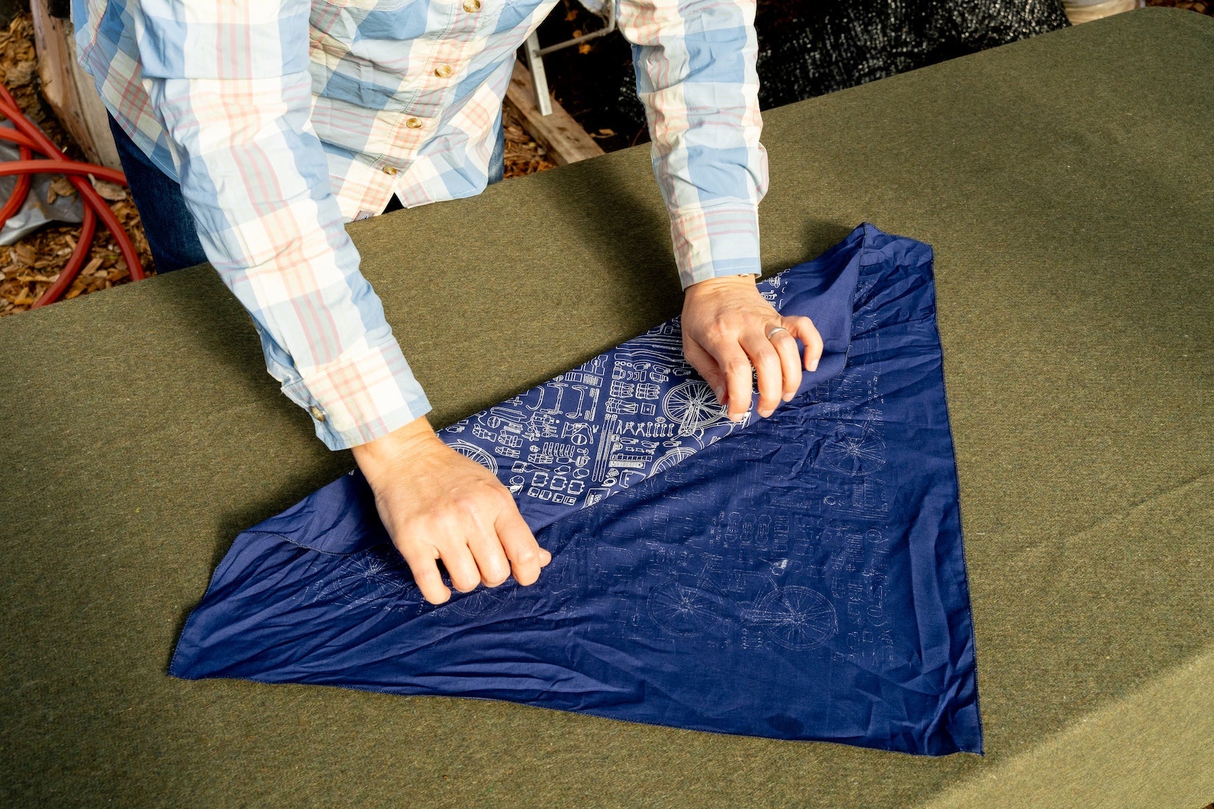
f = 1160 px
d(the folded fabric triangle @ <668, 546>, the shirt cuff @ <359, 397>) (millimeters): 242
d(the point at <1193, 441>, the point at <1009, 390>) (millimeters): 142
d(the point at <889, 344>, the point at <1020, 276>) (millimeters): 171
the shirt cuff @ <359, 397> camera distance (millimeters): 788
camera range gap the point at <889, 344> over the folded fabric triangle @ <668, 546> (millimeters): 140
the point at <1193, 441> camera range (millimeters): 906
the point at <1009, 390> z distance from camera (millimeters): 949
the point at <1020, 276> camera depth (millimeters): 1048
